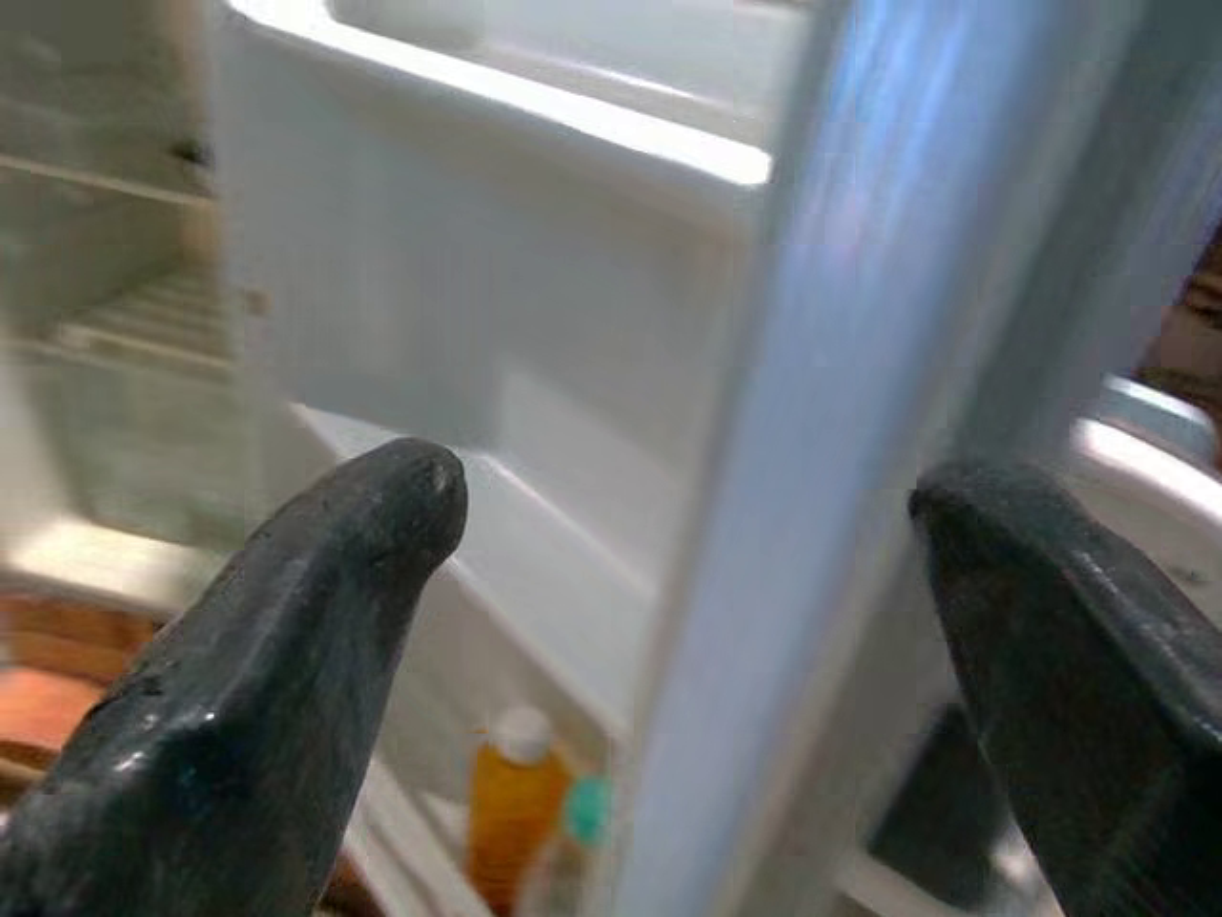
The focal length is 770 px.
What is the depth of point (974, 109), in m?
0.163
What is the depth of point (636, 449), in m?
0.359
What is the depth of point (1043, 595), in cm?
7.3
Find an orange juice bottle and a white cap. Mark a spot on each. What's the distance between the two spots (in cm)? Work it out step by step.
Orange juice bottle: pixel (520, 782), depth ≈ 45.6 cm
White cap: pixel (524, 730), depth ≈ 45.9 cm
Difference across the image ≈ 3.0 cm
Depth difference = 45.9 − 45.6 = 0.3 cm
Total distance = √(difference across the image² + depth difference²) = √(3.0² + 0.3²) = 3.0 cm
